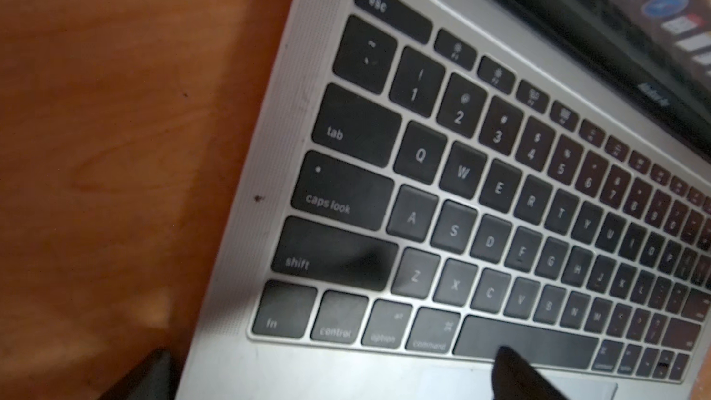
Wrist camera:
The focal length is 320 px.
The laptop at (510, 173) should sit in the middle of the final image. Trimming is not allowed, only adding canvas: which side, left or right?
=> right
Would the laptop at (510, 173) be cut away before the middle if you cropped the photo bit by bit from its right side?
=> yes
